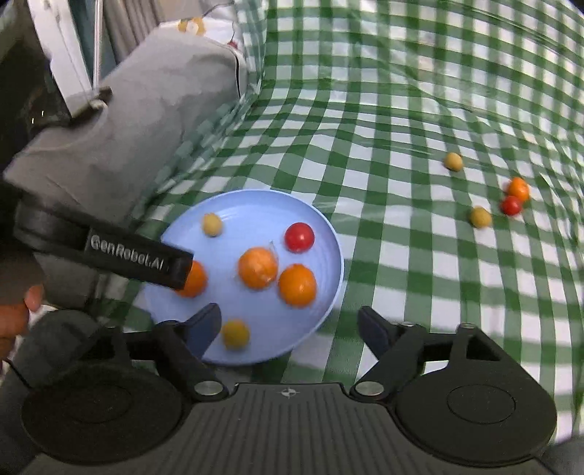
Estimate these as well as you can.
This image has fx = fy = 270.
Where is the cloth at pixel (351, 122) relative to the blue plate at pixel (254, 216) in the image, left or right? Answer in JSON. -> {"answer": "right"}
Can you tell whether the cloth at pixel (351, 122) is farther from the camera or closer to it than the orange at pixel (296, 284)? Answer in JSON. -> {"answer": "farther"}
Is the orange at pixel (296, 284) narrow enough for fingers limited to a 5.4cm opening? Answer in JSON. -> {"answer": true}
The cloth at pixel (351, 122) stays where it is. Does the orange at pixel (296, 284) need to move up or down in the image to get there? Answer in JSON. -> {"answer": "up"}
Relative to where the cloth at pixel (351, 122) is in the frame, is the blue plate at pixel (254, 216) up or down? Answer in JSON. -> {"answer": "down"}
